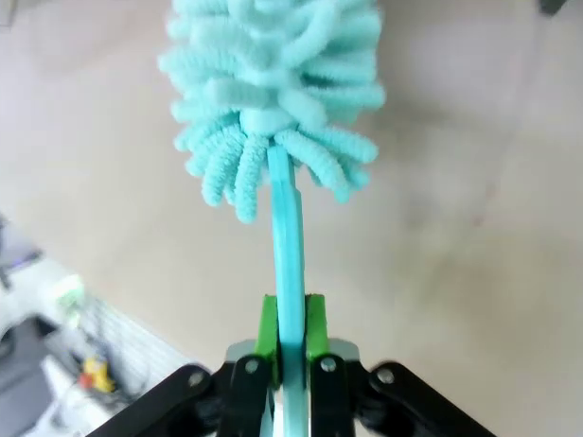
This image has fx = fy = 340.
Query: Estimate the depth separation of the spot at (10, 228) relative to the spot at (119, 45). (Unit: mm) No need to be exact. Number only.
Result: 1433
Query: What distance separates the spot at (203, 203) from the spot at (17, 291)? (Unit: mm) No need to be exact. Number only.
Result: 610
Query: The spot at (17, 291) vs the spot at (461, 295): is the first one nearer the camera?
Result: no
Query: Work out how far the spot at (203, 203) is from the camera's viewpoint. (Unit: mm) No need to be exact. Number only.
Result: 308
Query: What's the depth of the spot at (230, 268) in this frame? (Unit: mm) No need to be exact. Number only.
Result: 314
